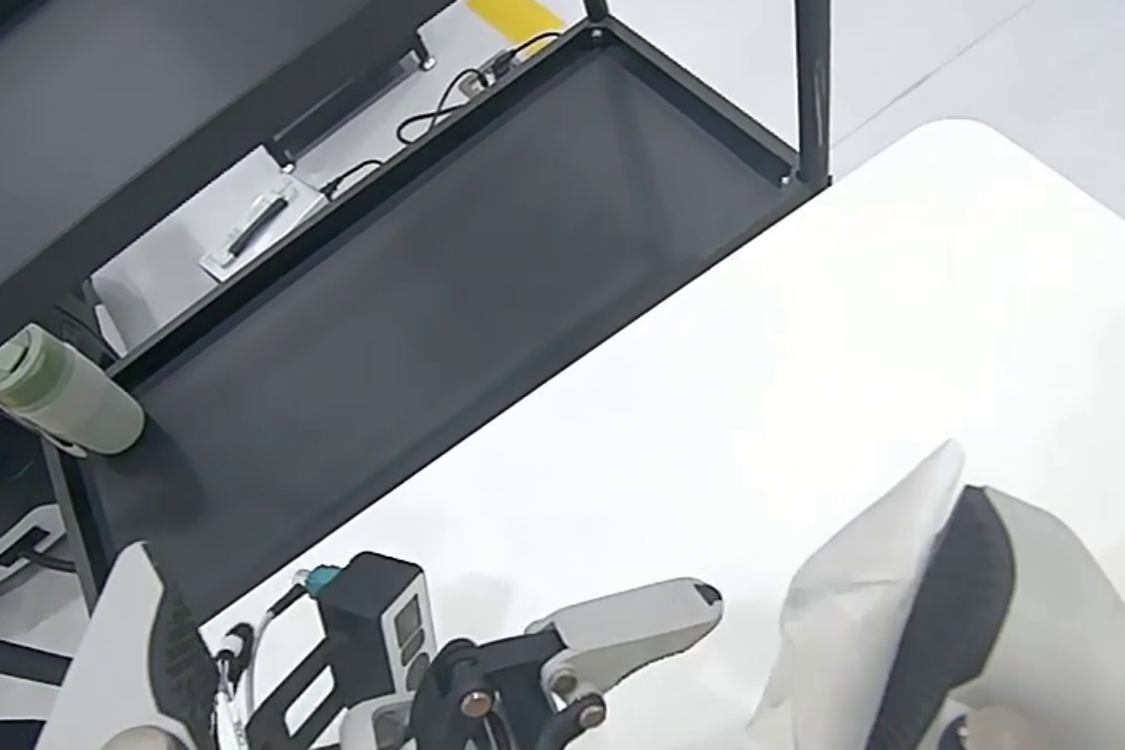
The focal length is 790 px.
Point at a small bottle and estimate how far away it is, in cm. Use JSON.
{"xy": [58, 389], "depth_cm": 67.9}
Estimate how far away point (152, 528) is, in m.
0.718
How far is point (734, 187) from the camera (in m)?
0.725
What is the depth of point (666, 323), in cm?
43.8
